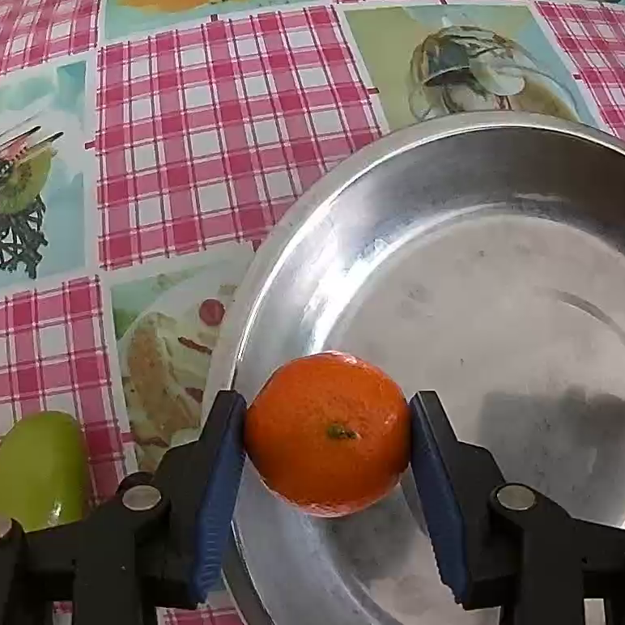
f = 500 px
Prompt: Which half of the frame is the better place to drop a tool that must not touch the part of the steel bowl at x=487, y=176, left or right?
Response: left

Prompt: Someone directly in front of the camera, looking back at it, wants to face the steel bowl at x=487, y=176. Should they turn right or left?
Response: left

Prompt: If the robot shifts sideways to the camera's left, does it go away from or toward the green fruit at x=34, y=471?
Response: toward

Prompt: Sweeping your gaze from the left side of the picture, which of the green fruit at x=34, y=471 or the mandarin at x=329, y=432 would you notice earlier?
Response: the green fruit

